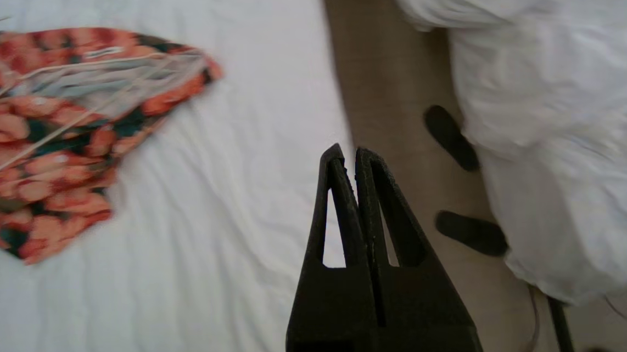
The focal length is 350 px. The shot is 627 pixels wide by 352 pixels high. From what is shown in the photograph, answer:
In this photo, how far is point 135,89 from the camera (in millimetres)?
558

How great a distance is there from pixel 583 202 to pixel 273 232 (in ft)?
2.13

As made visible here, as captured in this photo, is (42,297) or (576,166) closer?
(42,297)

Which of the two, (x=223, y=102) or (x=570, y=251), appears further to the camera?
(x=570, y=251)

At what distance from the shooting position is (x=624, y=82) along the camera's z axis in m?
0.65

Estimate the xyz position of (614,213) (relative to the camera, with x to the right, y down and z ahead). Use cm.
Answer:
(61.6, 7.6, 69.3)

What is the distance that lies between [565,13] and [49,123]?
95.1cm

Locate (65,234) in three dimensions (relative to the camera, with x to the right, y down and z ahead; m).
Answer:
(-0.364, 0.086, 0.529)

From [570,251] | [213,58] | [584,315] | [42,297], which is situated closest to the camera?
[42,297]

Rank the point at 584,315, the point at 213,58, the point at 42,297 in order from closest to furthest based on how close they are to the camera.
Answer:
the point at 42,297
the point at 213,58
the point at 584,315

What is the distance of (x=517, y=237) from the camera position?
885mm

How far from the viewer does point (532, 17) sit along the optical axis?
0.75 metres

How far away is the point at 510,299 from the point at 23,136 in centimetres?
137.2

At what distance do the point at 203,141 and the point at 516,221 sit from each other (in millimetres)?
780

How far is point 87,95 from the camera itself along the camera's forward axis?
546 mm

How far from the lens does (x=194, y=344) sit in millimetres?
519

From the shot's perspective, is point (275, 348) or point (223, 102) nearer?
point (275, 348)

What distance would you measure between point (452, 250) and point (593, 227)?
1.806 feet

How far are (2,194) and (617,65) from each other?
3.460 feet

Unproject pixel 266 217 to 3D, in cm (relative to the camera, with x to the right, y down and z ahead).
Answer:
(-7.8, 6.9, 59.3)

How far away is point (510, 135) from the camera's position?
0.80 m

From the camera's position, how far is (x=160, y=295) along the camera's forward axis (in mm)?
534

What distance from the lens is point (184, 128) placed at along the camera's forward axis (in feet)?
1.94
